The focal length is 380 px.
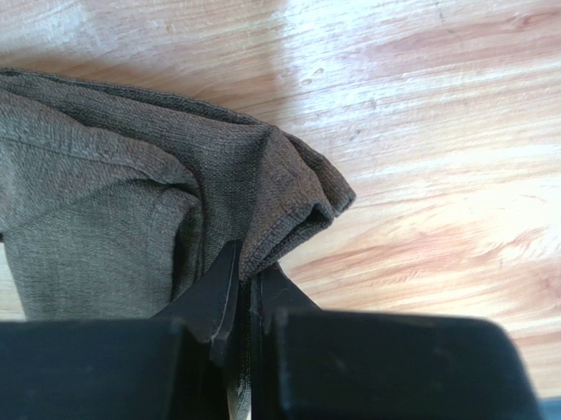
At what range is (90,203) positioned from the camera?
0.15 metres

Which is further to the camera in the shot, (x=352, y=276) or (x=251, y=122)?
(x=352, y=276)

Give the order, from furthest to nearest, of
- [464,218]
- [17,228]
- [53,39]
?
[464,218] > [17,228] > [53,39]

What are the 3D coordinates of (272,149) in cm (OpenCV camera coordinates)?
(-0.3, -2.1, 13.0)

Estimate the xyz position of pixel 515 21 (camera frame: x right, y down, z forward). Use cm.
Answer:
(7.9, -6.3, 13.4)

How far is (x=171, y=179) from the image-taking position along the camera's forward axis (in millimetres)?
141

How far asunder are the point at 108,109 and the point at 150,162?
0.02m

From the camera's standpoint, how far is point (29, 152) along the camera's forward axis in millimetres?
131

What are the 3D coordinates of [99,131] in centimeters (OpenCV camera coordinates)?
(-6.5, -2.8, 13.0)

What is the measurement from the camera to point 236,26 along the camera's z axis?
4.98 inches

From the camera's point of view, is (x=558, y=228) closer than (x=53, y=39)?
No

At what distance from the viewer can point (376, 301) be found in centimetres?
21.0

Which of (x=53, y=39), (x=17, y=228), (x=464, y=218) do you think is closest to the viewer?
(x=53, y=39)

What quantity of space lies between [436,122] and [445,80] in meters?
0.02

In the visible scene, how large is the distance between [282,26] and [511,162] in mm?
110

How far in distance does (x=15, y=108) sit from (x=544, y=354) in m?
0.31

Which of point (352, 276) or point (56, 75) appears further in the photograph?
point (352, 276)

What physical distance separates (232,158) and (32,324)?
11.2cm

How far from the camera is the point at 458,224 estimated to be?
0.18 m

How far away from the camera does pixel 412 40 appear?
135 mm

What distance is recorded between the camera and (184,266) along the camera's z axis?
16.7cm

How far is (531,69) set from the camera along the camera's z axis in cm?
14.4
